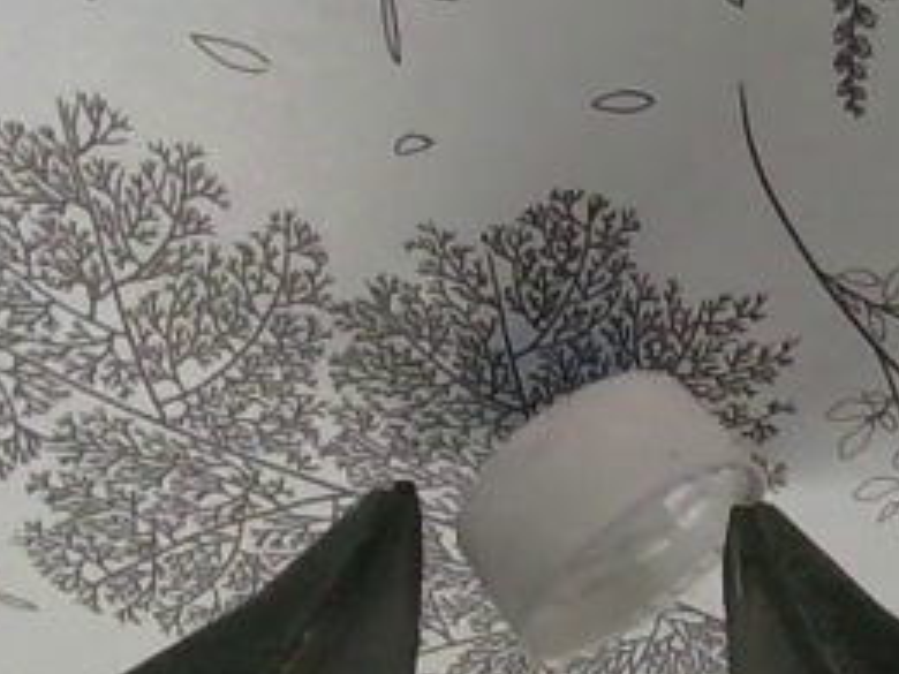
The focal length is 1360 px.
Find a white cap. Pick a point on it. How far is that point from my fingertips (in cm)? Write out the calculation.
Where the fingertips would meet: at (571, 525), depth ≈ 14.9 cm
White cap: at (606, 520), depth ≈ 13.2 cm
Forward = object depth - fingertip depth = 13.2 - 14.9 = -1.7 cm
Right of the fingertips ≈ 0.4 cm
Down from the fingertips ≈ -0.3 cm
Total distance = √(forward² + right² + down²) = √((-1.7)² + 0.4² + (-0.3)²) = 1.8 cm
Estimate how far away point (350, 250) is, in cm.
14.3
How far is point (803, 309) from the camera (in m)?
0.145
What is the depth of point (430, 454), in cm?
15.8
